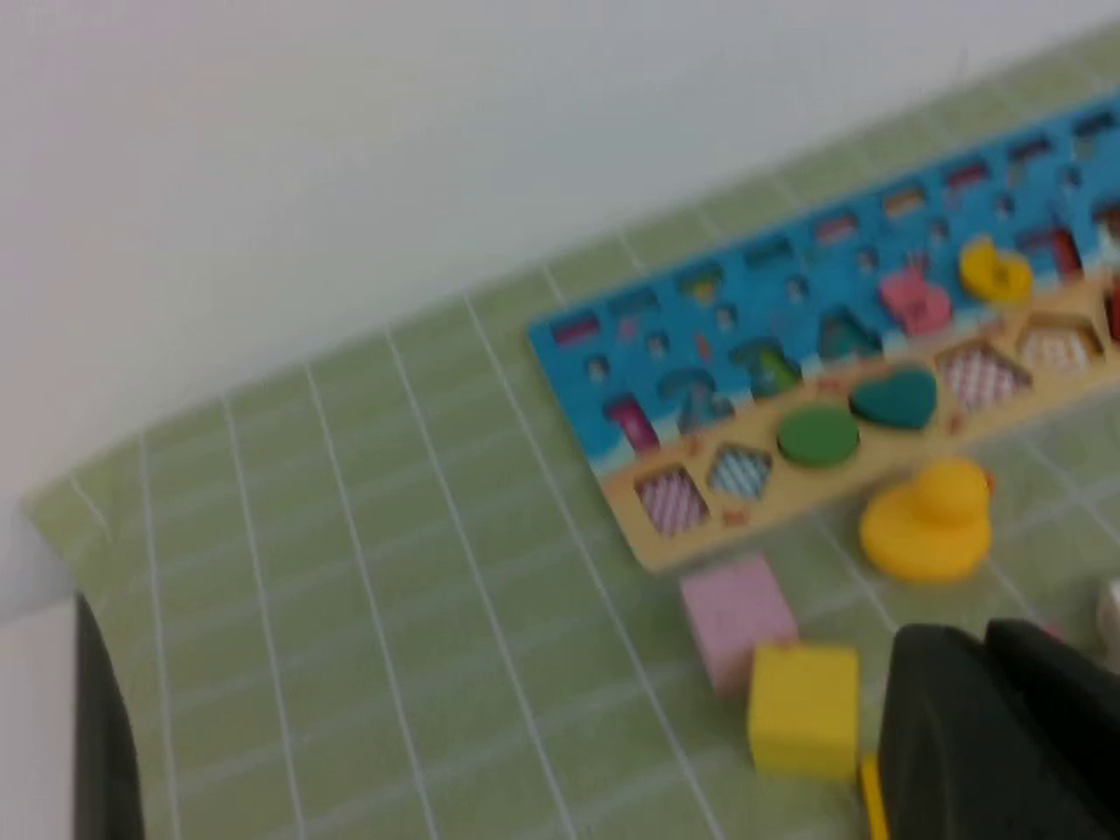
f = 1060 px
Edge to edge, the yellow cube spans 1.4 inches.
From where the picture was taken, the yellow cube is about 14.2 inches away.
